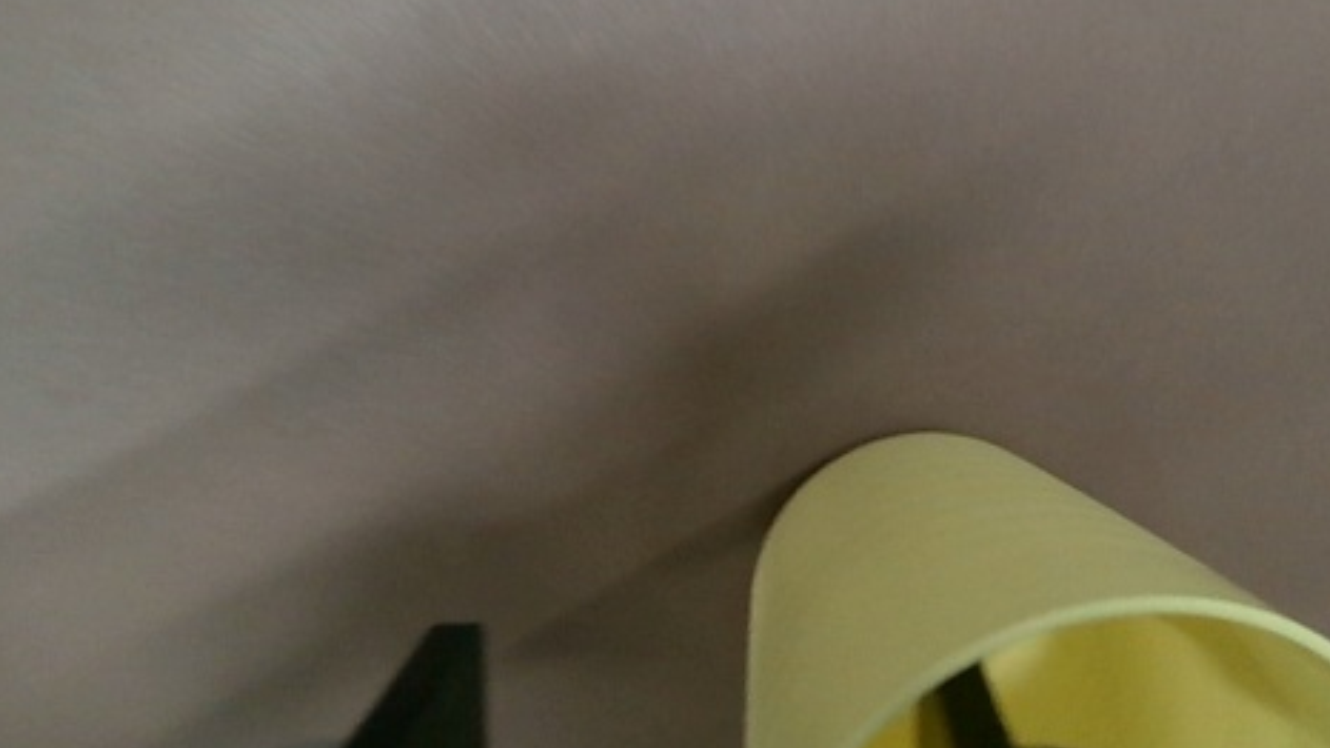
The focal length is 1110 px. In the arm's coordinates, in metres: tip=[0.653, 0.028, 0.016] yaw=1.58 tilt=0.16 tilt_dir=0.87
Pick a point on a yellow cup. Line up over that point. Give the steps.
Yellow cup: at (929, 558)
Where the gripper would land: (692, 601)
Error right in the picture: about 0.027 m
Error up in the picture: about 0.031 m
Picture right, in the arm's axes = (cos(yaw), sin(yaw)) = (cos(1.58), sin(1.58)) = (-0.009, 1.000)
Picture up, in the arm's axes = (-sin(yaw), cos(yaw)) = (-1.000, -0.009)
Move = error right * picture right + error up * picture up = 0.027 * (-0.009, 1.000) + 0.031 * (-1.000, -0.009) = (-0.031, 0.027) m
Goal = tip + move = (0.653, 0.028) + (-0.031, 0.027) = (0.622, 0.055) m
Length of the move = sqrt((-0.031)^2 + 0.027^2) = 0.041 m
Already lined up (within 0.02 m)? 0.041 >= 0.02, so no
